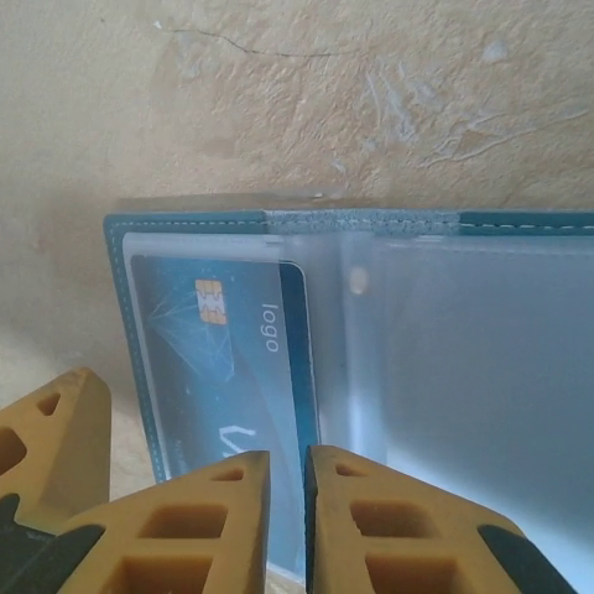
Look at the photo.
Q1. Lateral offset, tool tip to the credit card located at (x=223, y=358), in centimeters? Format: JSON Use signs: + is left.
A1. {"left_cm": 1.7}

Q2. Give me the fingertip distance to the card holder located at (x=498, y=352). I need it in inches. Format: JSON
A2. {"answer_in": 1.8}

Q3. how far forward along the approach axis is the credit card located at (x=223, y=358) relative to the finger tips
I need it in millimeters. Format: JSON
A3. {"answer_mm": 33}

